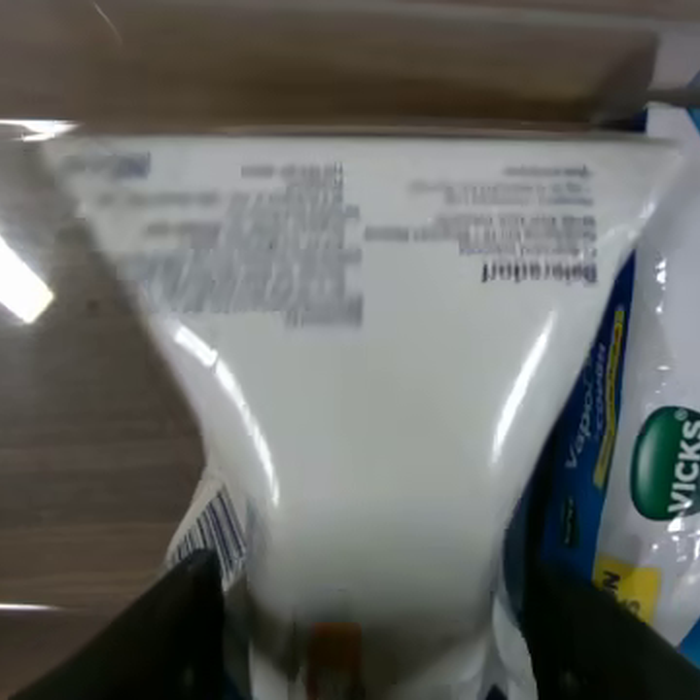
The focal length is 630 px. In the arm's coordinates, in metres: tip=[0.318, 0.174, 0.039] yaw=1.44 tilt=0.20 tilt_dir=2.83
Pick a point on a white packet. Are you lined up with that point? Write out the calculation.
White packet: at (358, 387)
Where the gripper would land: (389, 579)
Error right in the image ≈ -0.004 m
Error up in the image ≈ 0.034 m
Image right, in the arm's axes = (cos(yaw), sin(yaw)) = (cos(1.44), sin(1.44)) = (0.130, 0.991)
Image up, in the arm's axes = (-sin(yaw), cos(yaw)) = (-0.991, 0.130)
Move = error right · image right + error up · image up = -0.004 · (0.130, 0.991) + 0.034 · (-0.991, 0.130) = (-0.034, 0.000) m
New position = tip + move = (0.318, 0.174) + (-0.034, 0.000) = (0.284, 0.174) m
Distance to move = √((-0.034)² + 0.000²) = 0.034 m
Lined up (within 0.02 m)? 0.034 ≥ 0.02, so no
